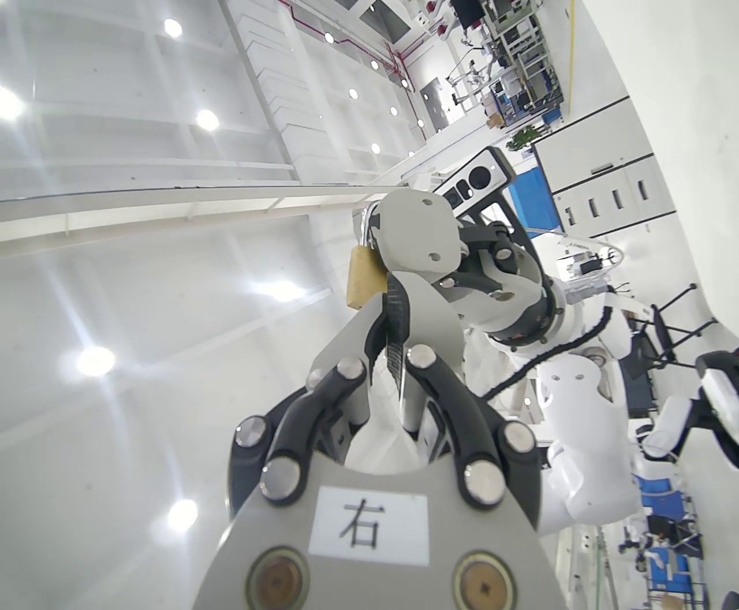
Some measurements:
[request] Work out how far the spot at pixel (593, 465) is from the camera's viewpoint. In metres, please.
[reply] 0.34
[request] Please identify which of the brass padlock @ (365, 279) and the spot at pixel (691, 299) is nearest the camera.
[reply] brass padlock @ (365, 279)
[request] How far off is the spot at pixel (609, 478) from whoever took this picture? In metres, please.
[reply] 0.34
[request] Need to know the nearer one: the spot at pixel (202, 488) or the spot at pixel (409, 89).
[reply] spot at pixel (202, 488)
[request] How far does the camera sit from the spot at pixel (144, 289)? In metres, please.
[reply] 2.28
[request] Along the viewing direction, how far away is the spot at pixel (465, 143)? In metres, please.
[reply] 5.14
